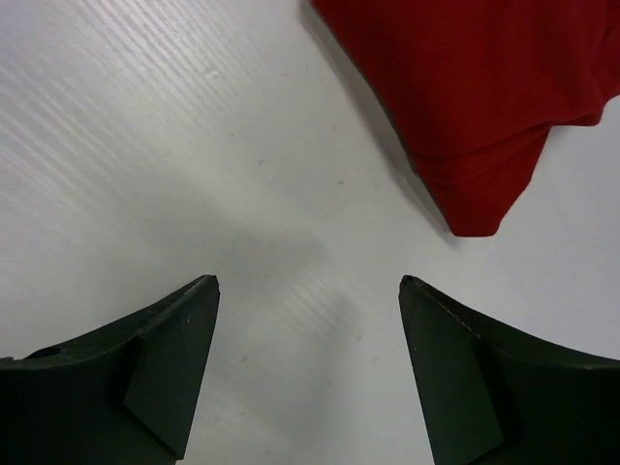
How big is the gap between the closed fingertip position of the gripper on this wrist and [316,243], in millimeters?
28

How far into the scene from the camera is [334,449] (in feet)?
0.625

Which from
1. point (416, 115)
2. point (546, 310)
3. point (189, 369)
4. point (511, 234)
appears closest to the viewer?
point (189, 369)

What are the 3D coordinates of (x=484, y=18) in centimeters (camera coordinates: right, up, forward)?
(7.2, 8.6, 15.2)

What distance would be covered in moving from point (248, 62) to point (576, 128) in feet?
0.772

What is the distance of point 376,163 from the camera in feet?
0.600

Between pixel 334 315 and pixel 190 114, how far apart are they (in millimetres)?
108

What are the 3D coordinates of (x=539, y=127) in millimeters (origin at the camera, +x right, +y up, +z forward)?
(113, 50, 183)

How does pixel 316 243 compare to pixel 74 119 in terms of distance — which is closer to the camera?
pixel 74 119

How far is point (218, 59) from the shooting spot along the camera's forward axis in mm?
143

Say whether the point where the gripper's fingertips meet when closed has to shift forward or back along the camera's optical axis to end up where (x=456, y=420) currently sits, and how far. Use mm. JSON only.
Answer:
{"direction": "back", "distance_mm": 59}

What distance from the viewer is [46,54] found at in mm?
119

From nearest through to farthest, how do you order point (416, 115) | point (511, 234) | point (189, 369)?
point (189, 369)
point (416, 115)
point (511, 234)

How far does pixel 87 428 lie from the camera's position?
6.6 cm

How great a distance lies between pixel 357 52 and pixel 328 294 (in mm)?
106

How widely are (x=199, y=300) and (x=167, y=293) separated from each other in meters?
0.025

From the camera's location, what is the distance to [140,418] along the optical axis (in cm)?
8.5

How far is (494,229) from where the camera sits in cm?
19.3

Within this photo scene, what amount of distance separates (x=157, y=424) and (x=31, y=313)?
0.066 metres

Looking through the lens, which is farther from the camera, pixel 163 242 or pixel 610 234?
pixel 610 234

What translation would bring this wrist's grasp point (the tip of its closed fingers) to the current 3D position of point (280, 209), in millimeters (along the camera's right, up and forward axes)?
(-11, 30, 13)

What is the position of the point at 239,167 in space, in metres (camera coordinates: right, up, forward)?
(-0.027, 0.025, 0.152)

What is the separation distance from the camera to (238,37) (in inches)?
5.75

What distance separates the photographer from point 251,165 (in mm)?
154

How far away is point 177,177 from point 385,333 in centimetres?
12.8

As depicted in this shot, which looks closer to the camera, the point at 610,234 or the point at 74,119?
the point at 74,119

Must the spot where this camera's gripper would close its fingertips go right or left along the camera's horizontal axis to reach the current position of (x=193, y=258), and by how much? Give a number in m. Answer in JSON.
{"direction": "left", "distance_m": 0.044}
